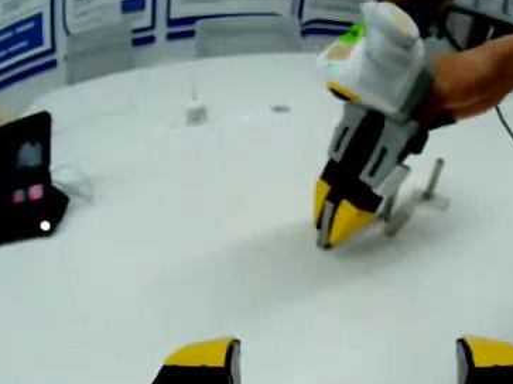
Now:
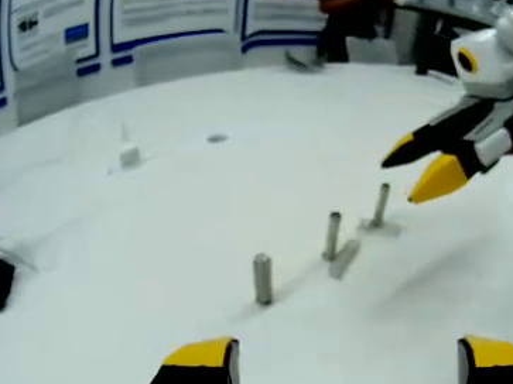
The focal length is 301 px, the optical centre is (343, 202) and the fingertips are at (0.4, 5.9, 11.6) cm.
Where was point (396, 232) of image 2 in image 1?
[445, 205]
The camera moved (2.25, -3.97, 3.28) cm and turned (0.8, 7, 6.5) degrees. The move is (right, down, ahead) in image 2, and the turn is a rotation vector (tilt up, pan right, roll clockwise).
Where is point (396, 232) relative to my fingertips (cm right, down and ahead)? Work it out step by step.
Same point in image 1: (445, 205)
Lens distortion: small
Corrected for the turn = (445, 205) rotated by (-0.8, -7, -6.5) degrees = (405, 200)
Shift in y = 200 - 232 = -32 px
Pixels from centre = 200 - 202 = -2 px
Depth = (focal length * move down - pixels from centre * move ahead) / shift = (301 * (-3.97) - (-2) * 3.28) / (-32) = (-1194.97 - (-6.56)) / (-32) = -1188.41 / (-32) = 37.1 cm
Right of the camera = (x - centre x) * depth / focal length = (396 - 343) * 37.1 / 301 = 6.5 cm
Down from the camera = (y - centre y) * depth / focal length = (232 - 202) * 37.1 / 301 = 3.7 cm
Offset = (right, down, depth) - fingertips = (6.5, 3.7, 37.1) - (0.4, 5.9, 11.6) = (6.1, -2.2, 25.5) cm
If I closed now, would that point be between the fingertips? no
